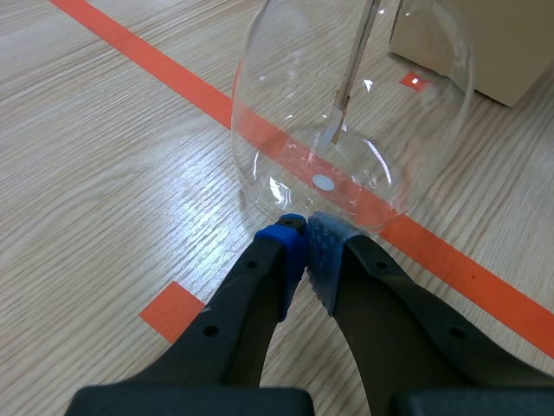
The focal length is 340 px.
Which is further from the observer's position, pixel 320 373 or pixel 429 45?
pixel 429 45

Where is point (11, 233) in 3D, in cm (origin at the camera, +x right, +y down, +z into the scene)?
(-12.7, 0.9, 15.9)

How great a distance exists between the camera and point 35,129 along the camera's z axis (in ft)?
0.634

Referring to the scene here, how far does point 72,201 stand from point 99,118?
5.9cm

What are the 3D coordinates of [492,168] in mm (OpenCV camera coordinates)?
(124, -27, 197)

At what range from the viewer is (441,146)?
205 mm

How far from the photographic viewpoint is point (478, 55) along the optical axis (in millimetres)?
219

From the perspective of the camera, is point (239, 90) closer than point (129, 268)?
No

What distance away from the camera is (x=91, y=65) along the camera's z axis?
225 mm

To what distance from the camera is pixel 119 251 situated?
15.7 cm

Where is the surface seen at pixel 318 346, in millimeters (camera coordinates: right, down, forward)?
(16, 54, 140)

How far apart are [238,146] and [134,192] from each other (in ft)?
0.200

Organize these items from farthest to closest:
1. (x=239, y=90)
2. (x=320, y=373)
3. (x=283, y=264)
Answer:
(x=239, y=90) > (x=320, y=373) > (x=283, y=264)

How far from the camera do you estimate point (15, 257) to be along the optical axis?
0.153m

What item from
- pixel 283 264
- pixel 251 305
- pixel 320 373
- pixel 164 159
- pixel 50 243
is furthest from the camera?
pixel 164 159

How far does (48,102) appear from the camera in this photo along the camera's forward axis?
20.5cm

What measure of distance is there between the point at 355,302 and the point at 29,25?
0.981ft

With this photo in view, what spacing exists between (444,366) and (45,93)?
25.2 cm

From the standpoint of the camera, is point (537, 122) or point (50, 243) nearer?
point (50, 243)

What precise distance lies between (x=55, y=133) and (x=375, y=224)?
0.606ft

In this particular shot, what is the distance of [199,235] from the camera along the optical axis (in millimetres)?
164

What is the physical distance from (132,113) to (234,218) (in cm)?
9.7

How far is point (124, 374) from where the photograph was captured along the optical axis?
0.429 feet
